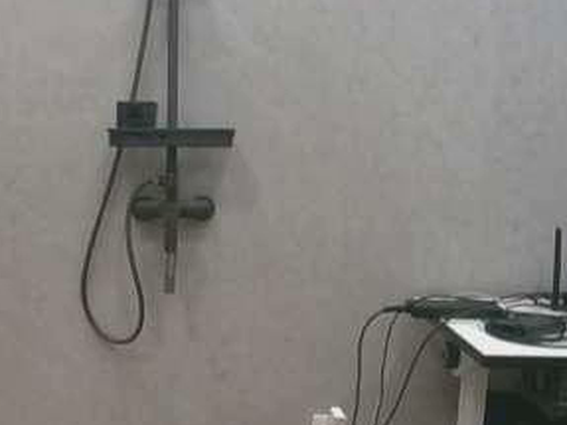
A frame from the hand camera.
I need to know if the wall shower located at (155, 60) is closer than 3 m to the camera. Reply YES or NO. YES
Camera-to-spot at (218, 54) range? 1.83 m
Roughly how far is the spot at (218, 54) from the wall shower located at (155, 60) in the actual scene? 0.15 m
Where along the depth axis is the spot at (267, 54), counting from the camera? 1.84 m
What depth does the camera see the spot at (289, 350) at? 1.91 m
Which has more distance from the camera: the spot at (506, 317) or the spot at (528, 180)? the spot at (528, 180)
How far away does the spot at (336, 420) sit from the point where this was shot? 1.90 m
